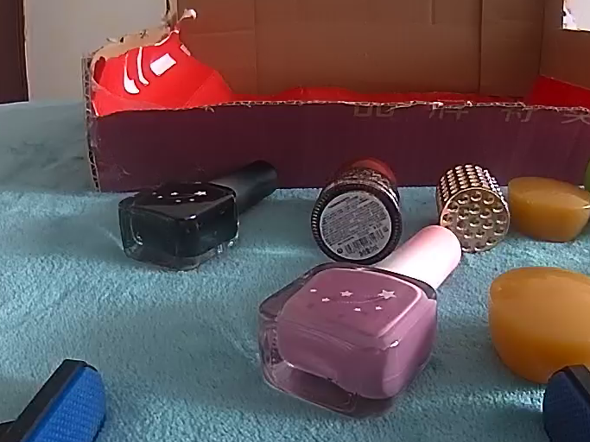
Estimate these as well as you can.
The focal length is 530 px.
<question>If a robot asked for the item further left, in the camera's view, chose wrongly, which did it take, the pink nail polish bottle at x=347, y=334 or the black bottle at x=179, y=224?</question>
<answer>The pink nail polish bottle</answer>
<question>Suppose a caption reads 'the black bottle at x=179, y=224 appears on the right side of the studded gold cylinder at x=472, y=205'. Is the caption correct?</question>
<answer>No</answer>
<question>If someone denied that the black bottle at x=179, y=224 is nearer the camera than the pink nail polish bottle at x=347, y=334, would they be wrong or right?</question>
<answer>Right</answer>
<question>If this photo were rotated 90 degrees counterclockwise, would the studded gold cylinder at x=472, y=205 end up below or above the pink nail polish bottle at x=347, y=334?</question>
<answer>Above</answer>
